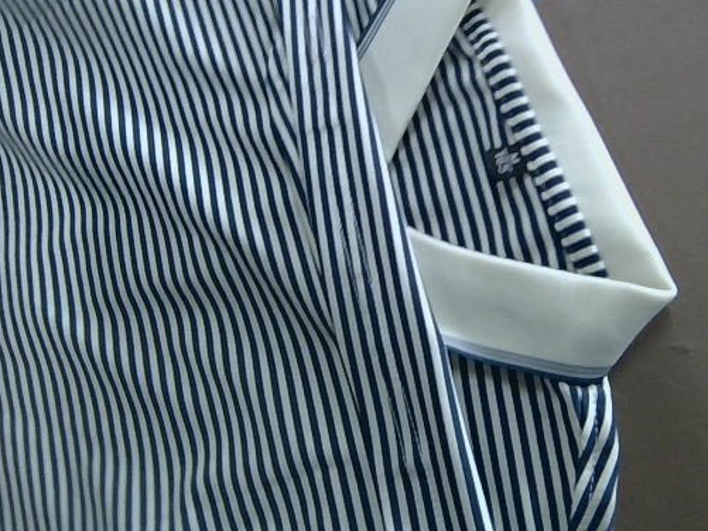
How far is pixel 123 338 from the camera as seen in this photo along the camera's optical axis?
0.981ft

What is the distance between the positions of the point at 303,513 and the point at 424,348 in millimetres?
81

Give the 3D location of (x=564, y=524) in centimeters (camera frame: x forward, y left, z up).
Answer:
(23.1, -7.4, -9.1)

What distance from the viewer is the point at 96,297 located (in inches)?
12.04

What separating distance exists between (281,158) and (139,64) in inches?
3.81

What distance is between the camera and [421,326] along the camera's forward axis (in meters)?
0.247

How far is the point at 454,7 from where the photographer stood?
272 mm

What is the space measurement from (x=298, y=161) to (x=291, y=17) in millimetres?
72

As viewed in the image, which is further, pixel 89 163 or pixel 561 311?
pixel 89 163

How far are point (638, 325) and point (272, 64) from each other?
0.635 feet

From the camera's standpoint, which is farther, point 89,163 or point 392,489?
point 89,163

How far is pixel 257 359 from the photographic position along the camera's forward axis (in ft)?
0.918

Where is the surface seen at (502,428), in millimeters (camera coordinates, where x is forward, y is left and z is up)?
(244, -55, -61)

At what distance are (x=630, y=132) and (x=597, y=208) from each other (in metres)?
0.039

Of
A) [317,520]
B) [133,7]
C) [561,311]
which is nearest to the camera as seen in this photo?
[561,311]

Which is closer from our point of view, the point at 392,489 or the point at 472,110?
the point at 392,489

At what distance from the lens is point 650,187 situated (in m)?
0.249

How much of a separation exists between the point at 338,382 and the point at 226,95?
0.469 feet

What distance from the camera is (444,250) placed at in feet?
0.847

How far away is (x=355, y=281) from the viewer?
25.8 cm

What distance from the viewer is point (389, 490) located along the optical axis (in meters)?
0.246

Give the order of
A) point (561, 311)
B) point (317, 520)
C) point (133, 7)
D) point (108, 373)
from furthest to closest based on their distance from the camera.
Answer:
1. point (133, 7)
2. point (108, 373)
3. point (317, 520)
4. point (561, 311)

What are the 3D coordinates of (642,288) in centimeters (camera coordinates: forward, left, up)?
(22.6, -10.2, -0.8)
